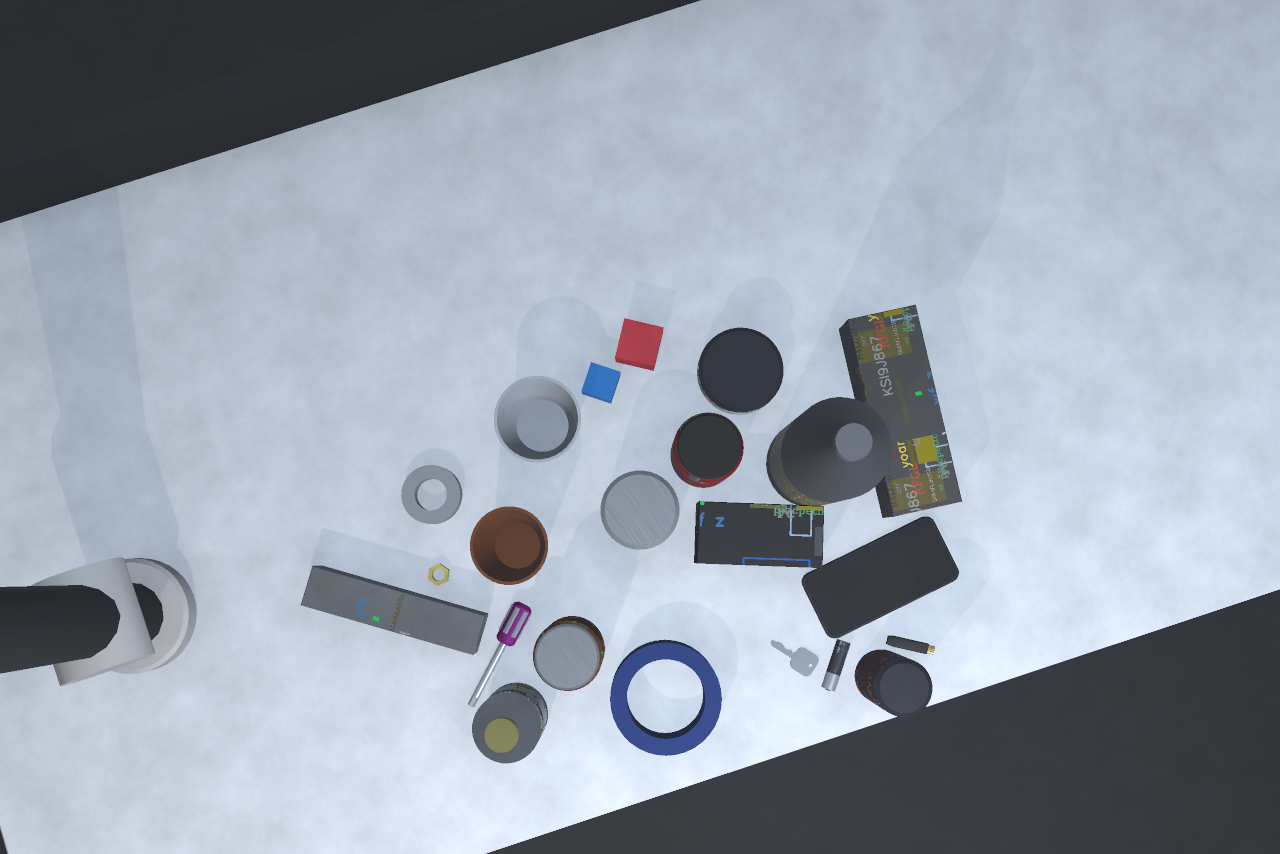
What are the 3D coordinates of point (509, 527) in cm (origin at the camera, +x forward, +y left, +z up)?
(151.5, 13.1, -10.1)

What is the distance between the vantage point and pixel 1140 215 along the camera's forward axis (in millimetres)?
1546

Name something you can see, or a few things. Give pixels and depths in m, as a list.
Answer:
- bottle (830, 453): 1.242 m
- key (799, 658): 1.506 m

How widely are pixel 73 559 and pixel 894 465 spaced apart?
821mm

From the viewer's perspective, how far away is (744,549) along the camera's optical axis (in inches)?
56.77

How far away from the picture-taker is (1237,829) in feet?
7.78

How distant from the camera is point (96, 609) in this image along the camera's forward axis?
129.1cm

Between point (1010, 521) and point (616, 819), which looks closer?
point (1010, 521)

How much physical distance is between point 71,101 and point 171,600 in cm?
129.3

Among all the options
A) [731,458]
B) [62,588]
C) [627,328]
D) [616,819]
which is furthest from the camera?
[616,819]

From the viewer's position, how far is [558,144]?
1.55 metres

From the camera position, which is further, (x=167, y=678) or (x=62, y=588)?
(x=167, y=678)

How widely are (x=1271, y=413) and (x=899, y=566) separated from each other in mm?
411

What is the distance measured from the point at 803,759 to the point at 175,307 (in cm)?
128.7

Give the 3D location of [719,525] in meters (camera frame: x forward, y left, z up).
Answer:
(1.444, -0.076, -0.094)

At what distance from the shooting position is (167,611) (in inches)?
58.14

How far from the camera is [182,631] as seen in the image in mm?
1477

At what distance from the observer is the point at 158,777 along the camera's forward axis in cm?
149.8
